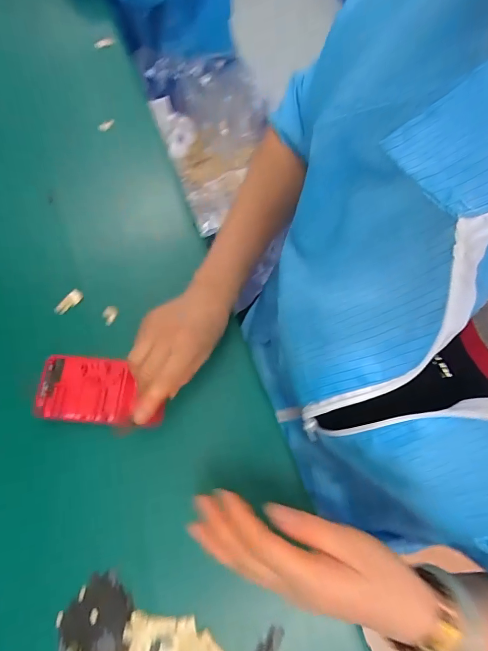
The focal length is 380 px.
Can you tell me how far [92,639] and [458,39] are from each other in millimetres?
469

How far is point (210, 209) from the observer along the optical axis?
0.71 m

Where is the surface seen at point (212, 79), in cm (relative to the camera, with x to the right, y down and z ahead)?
(-6.6, -51.1, 79.6)

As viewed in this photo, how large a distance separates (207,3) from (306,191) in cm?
76.6

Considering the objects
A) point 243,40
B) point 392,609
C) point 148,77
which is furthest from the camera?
point 243,40

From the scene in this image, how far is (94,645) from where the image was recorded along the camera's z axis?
30.7 centimetres

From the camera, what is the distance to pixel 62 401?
0.37 metres

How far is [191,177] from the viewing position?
0.78 meters

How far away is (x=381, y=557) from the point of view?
0.25 meters

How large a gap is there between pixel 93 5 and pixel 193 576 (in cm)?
86.5

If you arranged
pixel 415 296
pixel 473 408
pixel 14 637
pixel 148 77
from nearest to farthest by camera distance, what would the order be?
pixel 473 408 < pixel 415 296 < pixel 14 637 < pixel 148 77

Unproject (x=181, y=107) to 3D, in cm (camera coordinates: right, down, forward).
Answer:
(-13.4, -46.7, 82.2)

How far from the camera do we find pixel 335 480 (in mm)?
408

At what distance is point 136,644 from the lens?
1.011 ft

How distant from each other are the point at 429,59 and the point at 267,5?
1.07 m

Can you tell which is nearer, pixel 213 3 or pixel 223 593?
pixel 223 593

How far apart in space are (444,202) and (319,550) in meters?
0.21

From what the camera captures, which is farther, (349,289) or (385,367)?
(349,289)

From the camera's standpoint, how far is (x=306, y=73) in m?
0.34

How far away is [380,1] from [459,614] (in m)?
0.38

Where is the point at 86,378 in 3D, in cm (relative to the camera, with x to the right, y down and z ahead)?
(-15.7, 5.3, 38.2)

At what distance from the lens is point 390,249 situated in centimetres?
23.0

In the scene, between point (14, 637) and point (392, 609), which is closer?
point (392, 609)
